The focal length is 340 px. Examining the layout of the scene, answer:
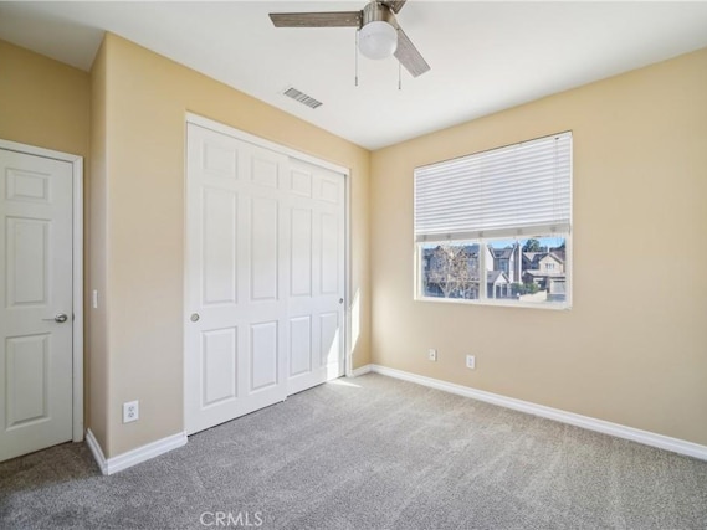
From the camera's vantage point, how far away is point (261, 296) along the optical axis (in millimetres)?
3080

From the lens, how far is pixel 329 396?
3.38 metres

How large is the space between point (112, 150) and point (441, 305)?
307 centimetres

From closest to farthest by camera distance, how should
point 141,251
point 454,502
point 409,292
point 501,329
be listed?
1. point 454,502
2. point 141,251
3. point 501,329
4. point 409,292

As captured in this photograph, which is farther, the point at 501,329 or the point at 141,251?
the point at 501,329

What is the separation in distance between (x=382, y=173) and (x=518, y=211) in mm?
1689

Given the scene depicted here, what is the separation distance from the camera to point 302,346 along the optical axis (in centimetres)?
353

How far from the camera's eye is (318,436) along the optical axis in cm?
260

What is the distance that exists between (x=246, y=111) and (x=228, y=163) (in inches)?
19.8

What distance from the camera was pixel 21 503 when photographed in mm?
1858

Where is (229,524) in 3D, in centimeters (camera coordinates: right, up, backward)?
(-63, -131, -172)

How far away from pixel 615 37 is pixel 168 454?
4020 mm

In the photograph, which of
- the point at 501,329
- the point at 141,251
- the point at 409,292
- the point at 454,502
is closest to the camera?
the point at 454,502

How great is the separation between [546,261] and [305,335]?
7.82 ft

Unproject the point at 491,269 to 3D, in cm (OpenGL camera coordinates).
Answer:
(133, -5, -327)

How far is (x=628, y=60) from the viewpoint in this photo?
239cm

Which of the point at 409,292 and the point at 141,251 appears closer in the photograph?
the point at 141,251

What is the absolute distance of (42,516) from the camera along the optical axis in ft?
5.78

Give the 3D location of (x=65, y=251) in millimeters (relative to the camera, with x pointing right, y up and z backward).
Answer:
(-2084, 99, -2469)

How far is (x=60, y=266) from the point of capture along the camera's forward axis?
96.5 inches

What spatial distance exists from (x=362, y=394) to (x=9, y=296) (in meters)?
2.87

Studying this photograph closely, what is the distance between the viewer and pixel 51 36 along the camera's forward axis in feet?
7.22
